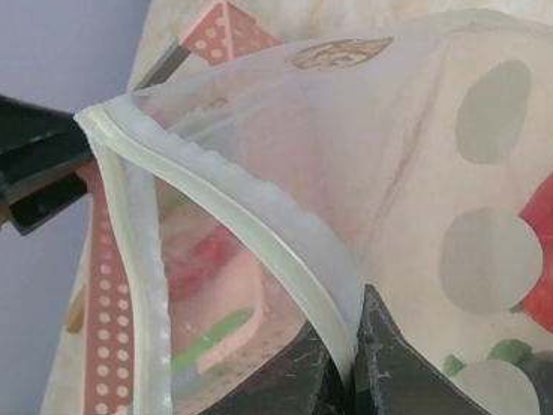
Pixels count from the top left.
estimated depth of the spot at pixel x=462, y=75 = 7.4 in.
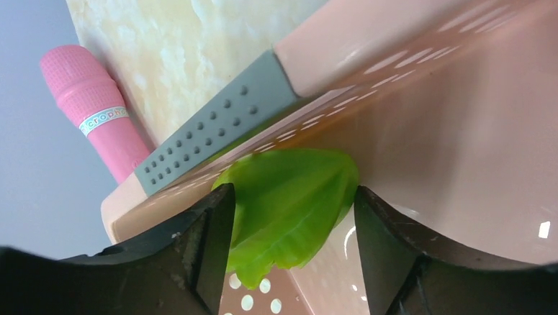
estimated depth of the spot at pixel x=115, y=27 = 9.4 in.
